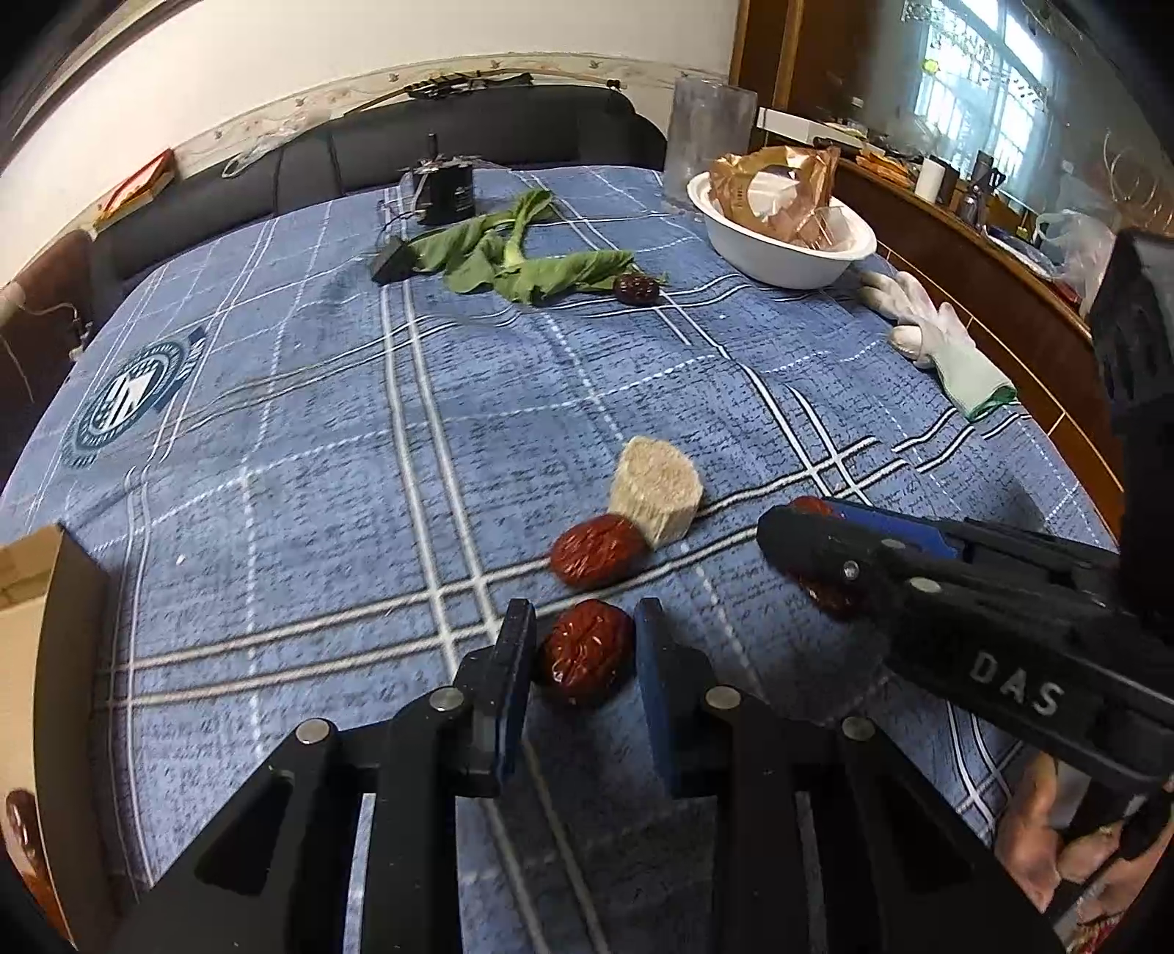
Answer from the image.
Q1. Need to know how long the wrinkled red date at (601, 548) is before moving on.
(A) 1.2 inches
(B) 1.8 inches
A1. (A)

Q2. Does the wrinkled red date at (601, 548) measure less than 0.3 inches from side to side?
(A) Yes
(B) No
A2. (B)

